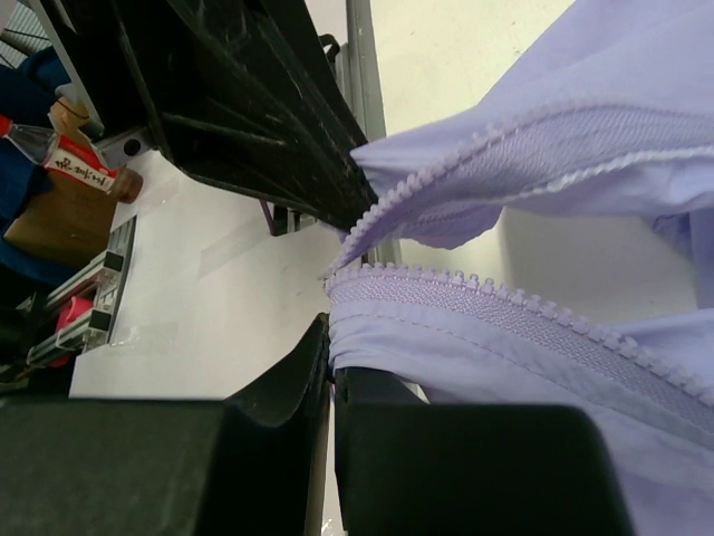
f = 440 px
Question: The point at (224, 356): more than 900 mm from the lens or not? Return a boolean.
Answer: false

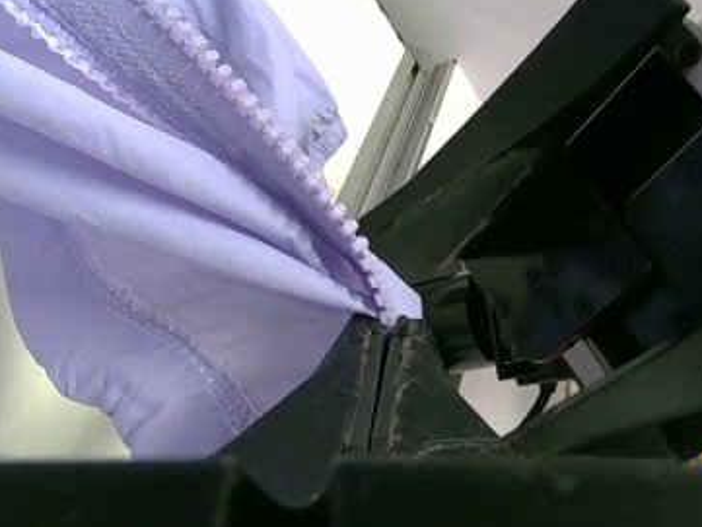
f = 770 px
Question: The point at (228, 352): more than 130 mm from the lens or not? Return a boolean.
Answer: true

